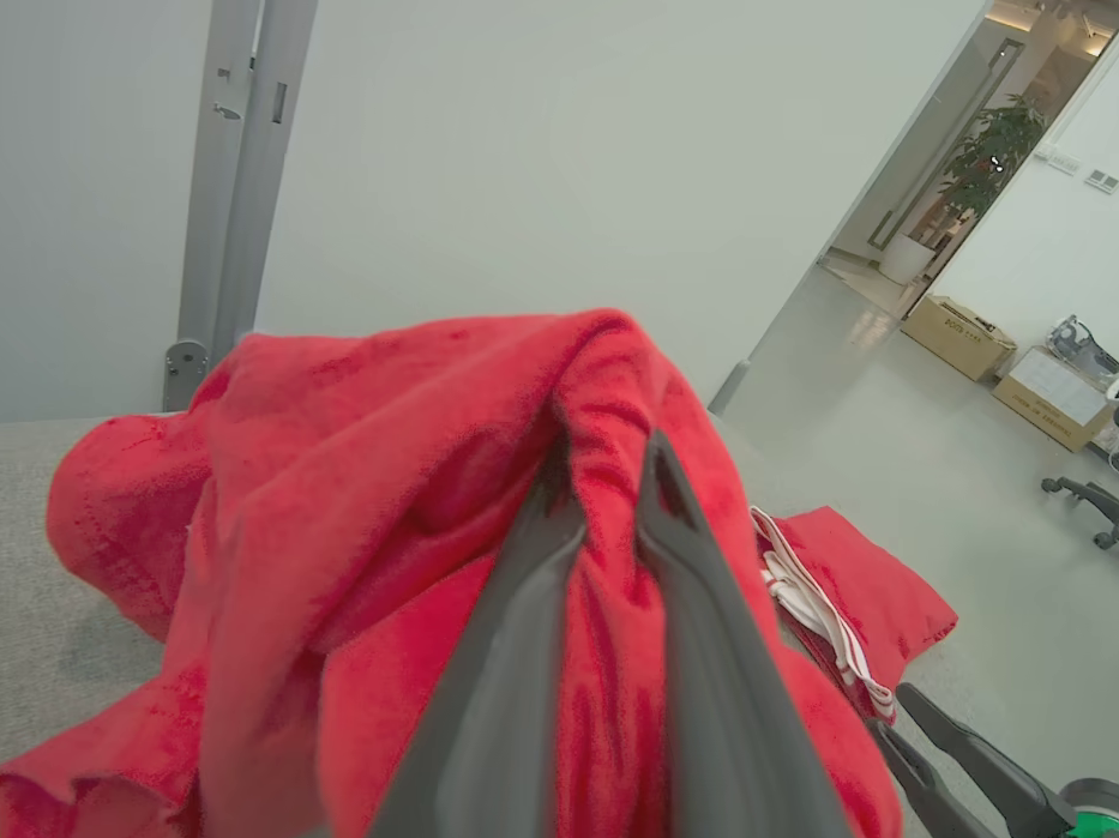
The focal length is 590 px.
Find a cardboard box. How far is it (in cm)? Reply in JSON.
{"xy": [967, 339], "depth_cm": 312.5}
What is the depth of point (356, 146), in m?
0.547
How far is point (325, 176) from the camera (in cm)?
55.3
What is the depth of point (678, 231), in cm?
86.4
